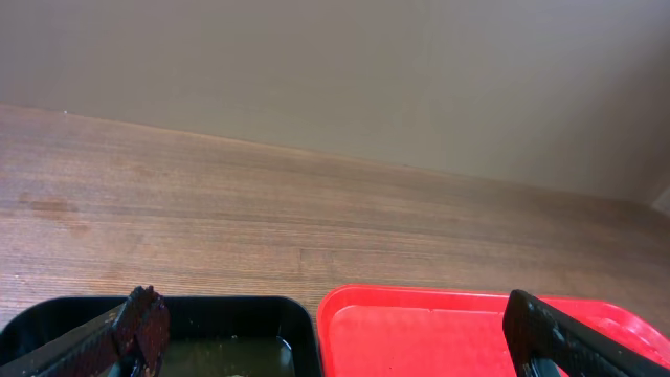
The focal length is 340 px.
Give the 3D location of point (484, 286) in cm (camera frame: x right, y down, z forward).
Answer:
(18.0, 11.8, 41.0)

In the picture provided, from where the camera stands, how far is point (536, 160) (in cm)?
73.8

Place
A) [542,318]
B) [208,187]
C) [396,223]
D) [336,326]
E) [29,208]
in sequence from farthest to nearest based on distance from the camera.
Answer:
[396,223] → [208,187] → [29,208] → [336,326] → [542,318]

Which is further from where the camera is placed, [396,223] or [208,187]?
[396,223]

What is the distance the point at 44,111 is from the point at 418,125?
2.009 ft

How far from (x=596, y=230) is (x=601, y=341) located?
732 millimetres

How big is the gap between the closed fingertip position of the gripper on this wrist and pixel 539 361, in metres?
0.053

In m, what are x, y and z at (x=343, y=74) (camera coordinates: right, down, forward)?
(0.014, -0.192, 0.571)

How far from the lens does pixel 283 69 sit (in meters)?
0.550

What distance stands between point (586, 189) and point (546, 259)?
0.433 metres

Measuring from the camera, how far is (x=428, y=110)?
0.631 metres

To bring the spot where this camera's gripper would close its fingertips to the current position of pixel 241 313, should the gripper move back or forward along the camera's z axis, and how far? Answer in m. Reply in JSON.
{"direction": "forward", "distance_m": 0.165}

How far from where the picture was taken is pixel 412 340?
0.309 meters

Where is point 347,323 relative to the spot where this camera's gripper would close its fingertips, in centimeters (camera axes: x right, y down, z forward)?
(1.2, 8.8, 21.3)

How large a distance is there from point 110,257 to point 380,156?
479mm

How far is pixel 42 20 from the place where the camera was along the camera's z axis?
0.460 metres

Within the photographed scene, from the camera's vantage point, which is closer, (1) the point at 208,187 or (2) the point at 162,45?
(1) the point at 208,187

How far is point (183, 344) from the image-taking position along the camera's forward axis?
25.3 centimetres

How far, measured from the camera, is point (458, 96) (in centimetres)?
62.7

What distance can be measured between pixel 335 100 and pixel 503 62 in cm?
31.1

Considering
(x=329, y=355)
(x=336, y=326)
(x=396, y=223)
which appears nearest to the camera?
(x=329, y=355)

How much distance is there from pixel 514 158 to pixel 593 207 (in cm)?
21.7

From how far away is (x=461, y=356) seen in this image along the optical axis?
1.005 feet

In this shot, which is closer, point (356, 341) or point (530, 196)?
point (356, 341)

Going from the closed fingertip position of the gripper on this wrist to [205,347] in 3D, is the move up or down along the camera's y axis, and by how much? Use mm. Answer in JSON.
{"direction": "down", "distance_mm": 86}

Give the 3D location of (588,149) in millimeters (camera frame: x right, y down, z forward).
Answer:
(563, -89, 746)

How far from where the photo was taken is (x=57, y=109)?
52.0cm
